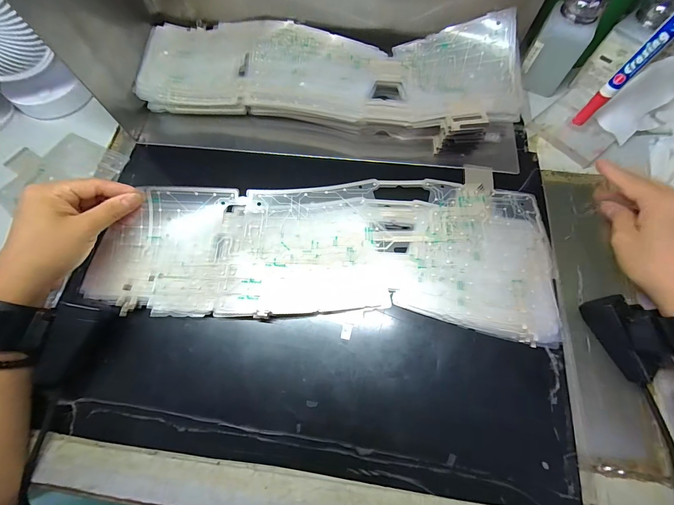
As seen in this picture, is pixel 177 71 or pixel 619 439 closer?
pixel 619 439

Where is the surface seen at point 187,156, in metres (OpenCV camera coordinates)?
(-0.217, -0.139, 0.445)

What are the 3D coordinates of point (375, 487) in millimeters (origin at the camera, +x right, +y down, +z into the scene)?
(31, 192, 251)

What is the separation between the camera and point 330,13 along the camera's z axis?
1.244ft

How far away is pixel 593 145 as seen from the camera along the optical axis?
1.199ft

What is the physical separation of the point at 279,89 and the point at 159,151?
186 mm

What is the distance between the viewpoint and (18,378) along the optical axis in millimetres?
248

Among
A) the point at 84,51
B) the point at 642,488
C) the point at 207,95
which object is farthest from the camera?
the point at 207,95

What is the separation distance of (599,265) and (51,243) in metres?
0.52

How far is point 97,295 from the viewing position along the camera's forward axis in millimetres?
299

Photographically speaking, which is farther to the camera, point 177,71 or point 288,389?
point 177,71

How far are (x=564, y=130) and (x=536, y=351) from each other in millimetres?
273

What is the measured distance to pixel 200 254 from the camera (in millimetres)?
315

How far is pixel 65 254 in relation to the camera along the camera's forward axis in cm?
26.5

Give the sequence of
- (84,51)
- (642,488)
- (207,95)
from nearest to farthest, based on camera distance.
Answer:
(642,488) < (84,51) < (207,95)

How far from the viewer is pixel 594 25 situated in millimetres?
334

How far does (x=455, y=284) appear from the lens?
29.9 cm

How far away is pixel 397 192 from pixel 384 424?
231 mm

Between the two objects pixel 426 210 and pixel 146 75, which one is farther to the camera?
pixel 146 75

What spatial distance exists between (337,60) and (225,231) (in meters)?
0.25

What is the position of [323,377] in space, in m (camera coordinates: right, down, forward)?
(-0.012, 0.114, 0.280)

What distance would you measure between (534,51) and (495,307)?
12.42 inches

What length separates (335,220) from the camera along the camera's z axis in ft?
1.07
